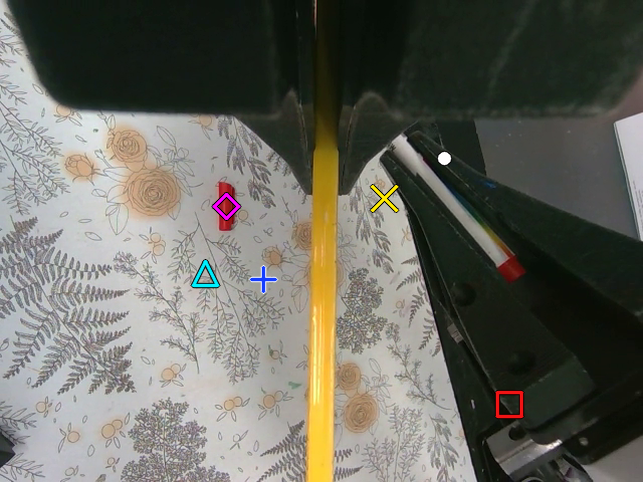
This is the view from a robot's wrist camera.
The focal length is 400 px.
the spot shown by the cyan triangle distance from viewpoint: 342 millimeters.
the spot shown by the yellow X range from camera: 411 millimeters.
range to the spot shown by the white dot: 166 millimeters.
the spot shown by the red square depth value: 106 millimeters.
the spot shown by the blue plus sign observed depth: 362 millimeters.
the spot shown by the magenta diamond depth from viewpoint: 343 millimeters.
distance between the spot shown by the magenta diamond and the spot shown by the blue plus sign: 74 millimeters.
